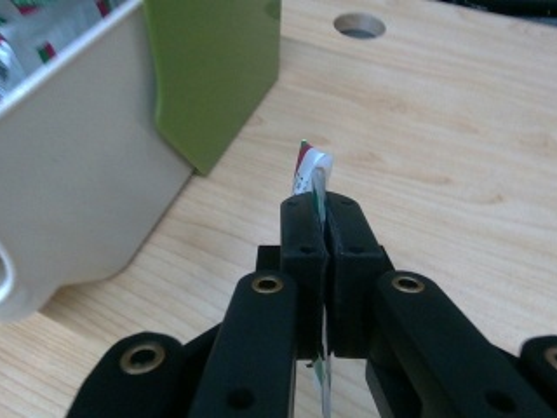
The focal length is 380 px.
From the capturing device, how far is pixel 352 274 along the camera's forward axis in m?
0.079

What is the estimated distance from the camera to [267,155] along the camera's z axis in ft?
0.837

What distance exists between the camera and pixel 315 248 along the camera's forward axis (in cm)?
8.3

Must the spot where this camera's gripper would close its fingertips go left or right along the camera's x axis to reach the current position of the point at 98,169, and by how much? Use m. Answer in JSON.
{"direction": "left", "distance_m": 0.083}

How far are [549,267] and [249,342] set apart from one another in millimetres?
218

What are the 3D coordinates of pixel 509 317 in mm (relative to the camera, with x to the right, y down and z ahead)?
(118, 56, 192)

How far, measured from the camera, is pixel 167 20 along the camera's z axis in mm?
153

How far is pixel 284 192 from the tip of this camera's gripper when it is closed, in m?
0.126

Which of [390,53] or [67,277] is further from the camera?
[390,53]

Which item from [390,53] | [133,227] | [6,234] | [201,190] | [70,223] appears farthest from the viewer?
[390,53]

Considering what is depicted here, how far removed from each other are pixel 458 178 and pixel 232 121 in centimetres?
15.3

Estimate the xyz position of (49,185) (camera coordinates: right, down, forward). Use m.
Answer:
(-0.081, -0.008, 0.132)

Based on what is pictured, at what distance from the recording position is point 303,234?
8.9 centimetres

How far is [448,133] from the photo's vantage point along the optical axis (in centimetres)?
27.4

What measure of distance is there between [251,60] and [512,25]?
29.1cm

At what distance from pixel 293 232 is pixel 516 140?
0.254m

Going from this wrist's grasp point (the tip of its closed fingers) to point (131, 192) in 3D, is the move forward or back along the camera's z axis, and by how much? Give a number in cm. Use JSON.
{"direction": "forward", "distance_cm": 7.0}

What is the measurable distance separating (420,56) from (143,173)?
268mm

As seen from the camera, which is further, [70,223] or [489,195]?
[489,195]

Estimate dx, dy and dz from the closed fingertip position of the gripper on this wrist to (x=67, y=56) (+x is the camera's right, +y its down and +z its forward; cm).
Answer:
(-7.7, -5.6, 1.0)

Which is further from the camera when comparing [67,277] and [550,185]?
[550,185]

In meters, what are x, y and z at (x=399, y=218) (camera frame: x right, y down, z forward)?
(0.073, 0.006, 0.228)

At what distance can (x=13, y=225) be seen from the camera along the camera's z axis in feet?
0.403

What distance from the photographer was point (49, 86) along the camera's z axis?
11.9 cm

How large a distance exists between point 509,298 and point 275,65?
0.221 metres

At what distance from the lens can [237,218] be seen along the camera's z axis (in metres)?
0.224

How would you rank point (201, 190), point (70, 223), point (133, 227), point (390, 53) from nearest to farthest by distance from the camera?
point (70, 223) → point (133, 227) → point (201, 190) → point (390, 53)
